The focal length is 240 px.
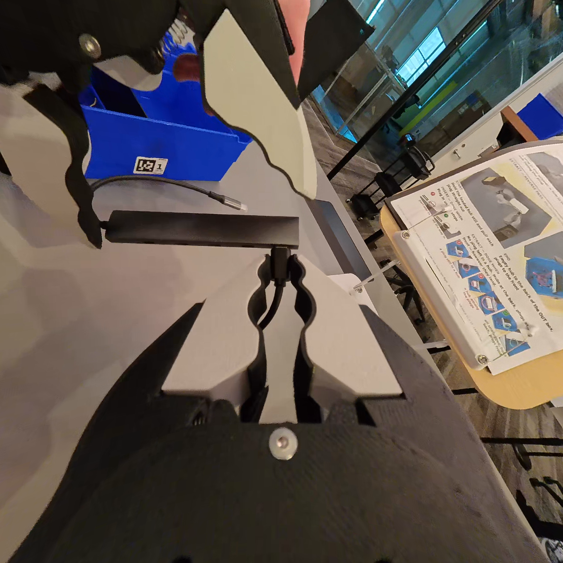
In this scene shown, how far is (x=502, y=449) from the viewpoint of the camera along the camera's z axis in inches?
81.22

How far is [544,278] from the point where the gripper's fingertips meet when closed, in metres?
0.402

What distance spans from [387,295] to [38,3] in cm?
65.7

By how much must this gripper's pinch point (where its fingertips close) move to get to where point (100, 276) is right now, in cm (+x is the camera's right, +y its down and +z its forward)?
(-19.4, 1.0, 10.1)

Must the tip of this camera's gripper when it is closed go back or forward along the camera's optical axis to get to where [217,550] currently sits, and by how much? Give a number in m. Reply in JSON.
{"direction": "back", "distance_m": 0.115}

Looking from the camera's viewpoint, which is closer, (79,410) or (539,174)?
(79,410)

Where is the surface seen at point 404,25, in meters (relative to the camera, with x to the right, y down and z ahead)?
(2.141, -4.463, 4.111)

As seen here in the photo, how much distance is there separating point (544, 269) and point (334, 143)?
3.444 metres

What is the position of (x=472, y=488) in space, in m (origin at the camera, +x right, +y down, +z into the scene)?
(0.038, 0.041, 0.047)

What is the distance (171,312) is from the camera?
28.0cm

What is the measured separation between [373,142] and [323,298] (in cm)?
541.5

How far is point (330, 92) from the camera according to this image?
13.654ft

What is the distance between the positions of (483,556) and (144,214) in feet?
0.605

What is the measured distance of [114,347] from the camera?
0.760 feet

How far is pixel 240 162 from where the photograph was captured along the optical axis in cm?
50.7

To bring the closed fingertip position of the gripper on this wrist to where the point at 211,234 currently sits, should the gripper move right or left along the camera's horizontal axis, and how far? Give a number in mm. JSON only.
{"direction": "left", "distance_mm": 44}

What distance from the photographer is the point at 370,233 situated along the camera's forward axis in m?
2.526

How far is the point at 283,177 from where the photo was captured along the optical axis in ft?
1.924

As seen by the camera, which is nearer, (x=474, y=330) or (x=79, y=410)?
(x=79, y=410)

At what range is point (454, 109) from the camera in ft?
12.208

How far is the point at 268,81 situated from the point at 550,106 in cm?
176.0

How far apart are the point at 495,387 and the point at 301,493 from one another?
39.4 cm

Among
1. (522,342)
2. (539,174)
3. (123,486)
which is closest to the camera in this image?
(123,486)

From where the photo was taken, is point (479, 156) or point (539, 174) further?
point (479, 156)

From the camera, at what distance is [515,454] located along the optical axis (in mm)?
2140

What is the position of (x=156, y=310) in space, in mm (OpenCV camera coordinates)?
(-143, 34, 270)

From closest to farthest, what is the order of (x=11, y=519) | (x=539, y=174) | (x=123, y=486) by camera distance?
(x=123, y=486), (x=11, y=519), (x=539, y=174)
